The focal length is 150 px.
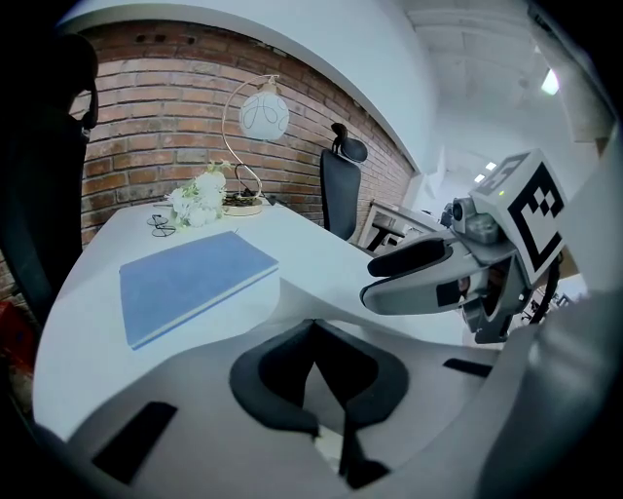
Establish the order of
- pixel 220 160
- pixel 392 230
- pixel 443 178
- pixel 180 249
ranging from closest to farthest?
pixel 180 249, pixel 220 160, pixel 392 230, pixel 443 178

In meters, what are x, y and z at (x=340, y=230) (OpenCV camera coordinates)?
(0.151, -0.108, 0.826)

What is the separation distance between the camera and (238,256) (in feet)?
0.705

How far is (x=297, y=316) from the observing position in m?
0.160

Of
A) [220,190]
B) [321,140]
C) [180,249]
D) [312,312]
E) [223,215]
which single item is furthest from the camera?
[321,140]

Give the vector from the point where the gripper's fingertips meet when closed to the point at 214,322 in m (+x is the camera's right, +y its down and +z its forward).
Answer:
(-0.111, 0.022, 0.017)

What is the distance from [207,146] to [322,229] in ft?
1.761

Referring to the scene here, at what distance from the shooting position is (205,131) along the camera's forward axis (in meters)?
0.378

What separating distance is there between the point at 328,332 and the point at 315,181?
0.910 metres

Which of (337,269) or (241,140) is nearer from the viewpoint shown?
(337,269)

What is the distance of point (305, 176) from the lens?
0.795 metres

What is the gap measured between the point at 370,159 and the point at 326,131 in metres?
0.590

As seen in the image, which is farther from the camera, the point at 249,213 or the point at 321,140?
the point at 321,140

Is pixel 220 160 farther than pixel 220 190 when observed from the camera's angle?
Yes

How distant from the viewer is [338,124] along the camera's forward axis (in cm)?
57.7

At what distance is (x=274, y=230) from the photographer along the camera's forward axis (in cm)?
34.4

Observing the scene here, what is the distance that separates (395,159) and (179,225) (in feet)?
6.555

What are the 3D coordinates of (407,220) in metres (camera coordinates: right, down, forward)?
(0.906, -0.277, 1.270)

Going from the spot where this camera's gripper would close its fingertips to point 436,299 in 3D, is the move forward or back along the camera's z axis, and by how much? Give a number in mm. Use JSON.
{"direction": "back", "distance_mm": 26}

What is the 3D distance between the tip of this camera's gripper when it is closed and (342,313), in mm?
78

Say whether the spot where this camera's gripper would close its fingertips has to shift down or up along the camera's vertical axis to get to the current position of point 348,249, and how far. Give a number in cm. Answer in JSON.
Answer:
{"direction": "up", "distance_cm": 5.4}

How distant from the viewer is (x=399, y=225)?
203.6cm

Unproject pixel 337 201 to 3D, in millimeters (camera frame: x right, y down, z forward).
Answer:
(121, -248, 730)

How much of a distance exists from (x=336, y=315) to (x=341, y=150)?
74.8 centimetres

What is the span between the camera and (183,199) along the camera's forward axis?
24.2cm

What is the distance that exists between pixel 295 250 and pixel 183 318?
210 millimetres

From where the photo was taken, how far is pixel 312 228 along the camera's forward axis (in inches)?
16.07
